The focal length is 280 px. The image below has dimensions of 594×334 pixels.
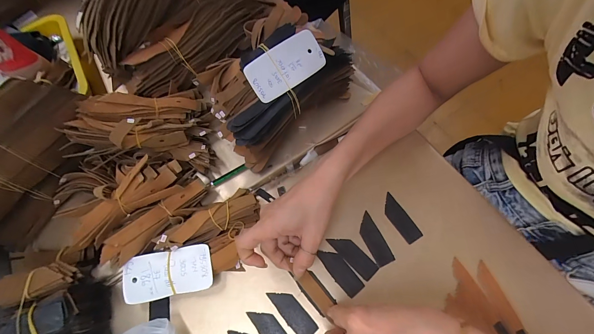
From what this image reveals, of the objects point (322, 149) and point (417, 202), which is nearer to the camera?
point (417, 202)

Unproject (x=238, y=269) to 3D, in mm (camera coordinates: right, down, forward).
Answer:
(-72, 126, 341)

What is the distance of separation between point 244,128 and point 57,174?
251 mm

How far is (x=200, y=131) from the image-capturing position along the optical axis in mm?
402

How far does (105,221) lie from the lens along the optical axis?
1.070ft

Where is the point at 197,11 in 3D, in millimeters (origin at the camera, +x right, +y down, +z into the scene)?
(-156, -243, 436)

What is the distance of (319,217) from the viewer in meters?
0.295

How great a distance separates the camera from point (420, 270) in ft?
1.061

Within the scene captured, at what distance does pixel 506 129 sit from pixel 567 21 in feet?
0.878

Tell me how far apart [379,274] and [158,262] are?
0.862ft

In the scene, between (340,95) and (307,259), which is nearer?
(307,259)

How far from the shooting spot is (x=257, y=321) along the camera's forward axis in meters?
0.316

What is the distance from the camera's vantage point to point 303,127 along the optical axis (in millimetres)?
409

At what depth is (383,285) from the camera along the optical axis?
1.052ft

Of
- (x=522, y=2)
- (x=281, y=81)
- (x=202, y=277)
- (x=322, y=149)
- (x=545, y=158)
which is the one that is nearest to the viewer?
(x=522, y=2)

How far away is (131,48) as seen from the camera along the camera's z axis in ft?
1.316

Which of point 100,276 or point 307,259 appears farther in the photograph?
point 100,276

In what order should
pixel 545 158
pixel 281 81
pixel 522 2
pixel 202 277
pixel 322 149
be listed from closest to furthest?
pixel 522 2 → pixel 545 158 → pixel 202 277 → pixel 281 81 → pixel 322 149

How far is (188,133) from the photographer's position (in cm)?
39.4

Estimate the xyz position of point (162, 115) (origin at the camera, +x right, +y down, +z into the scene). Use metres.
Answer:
(-0.186, -0.071, 0.382)

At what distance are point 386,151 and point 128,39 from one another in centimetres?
39.3

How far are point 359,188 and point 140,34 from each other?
1.254ft

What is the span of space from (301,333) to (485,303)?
20.5cm
